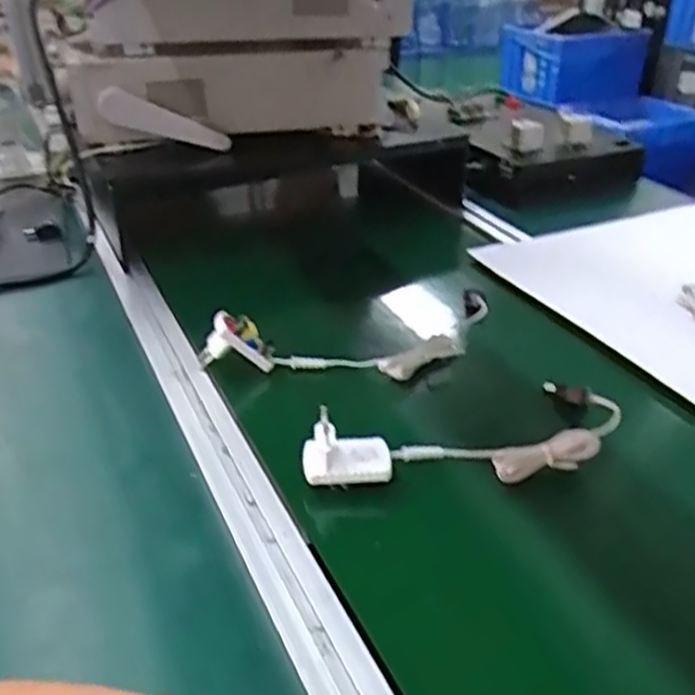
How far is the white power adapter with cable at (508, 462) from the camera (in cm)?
54.7
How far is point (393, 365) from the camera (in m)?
0.642
